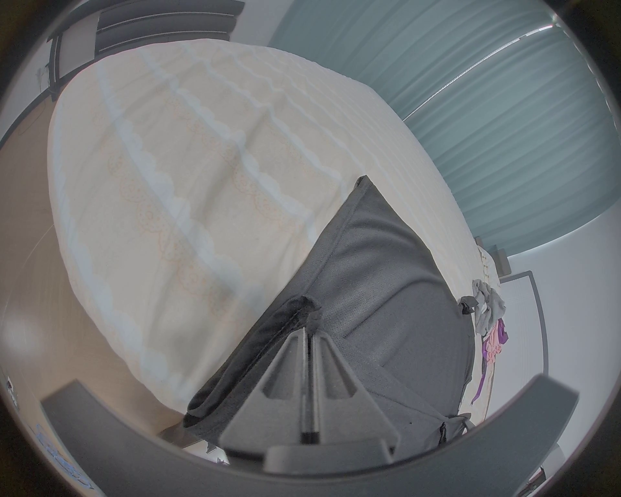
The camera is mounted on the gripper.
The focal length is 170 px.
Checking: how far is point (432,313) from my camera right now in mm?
229
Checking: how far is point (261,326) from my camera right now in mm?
102
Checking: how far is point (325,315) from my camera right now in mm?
129
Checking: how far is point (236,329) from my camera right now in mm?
97
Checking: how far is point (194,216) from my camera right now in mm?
100
